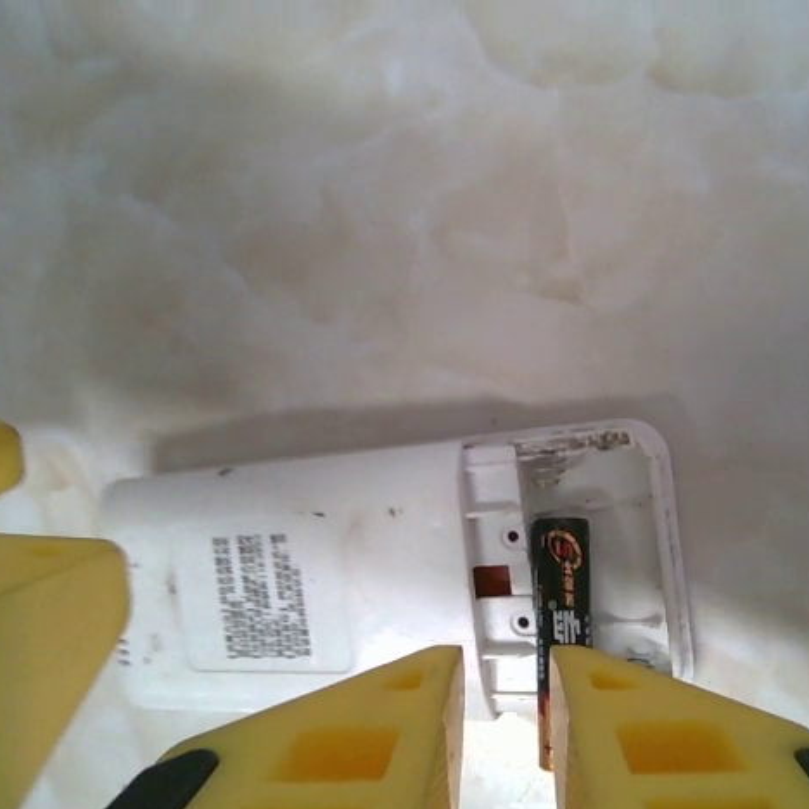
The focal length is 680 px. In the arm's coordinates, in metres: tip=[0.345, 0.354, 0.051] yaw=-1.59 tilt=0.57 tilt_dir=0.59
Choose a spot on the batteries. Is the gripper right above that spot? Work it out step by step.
Batteries: pixel (564, 595)
Where the gripper would land: (559, 627)
Offset right in the image ~ 0.001 m
Offset up in the image ~ 0.005 m
Image right, in the arm's axes = (cos(yaw), sin(yaw)) = (cos(-1.59), sin(-1.59)) = (-0.019, -1.000)
Image up, in the arm's axes = (-sin(yaw), cos(yaw)) = (1.000, -0.019)
Move = offset right * image right + offset up * image up = 0.001 * (-0.019, -1.000) + 0.005 * (1.000, -0.019) = (0.005, -0.001) m
New position = tip + move = (0.345, 0.354) + (0.005, -0.001) = (0.350, 0.353) m
Length of the move = sqrt(0.005**2 + (-0.001)**2) = 0.005 m
Lined up (within 0.02 m)? 0.005 < 0.02, so yes
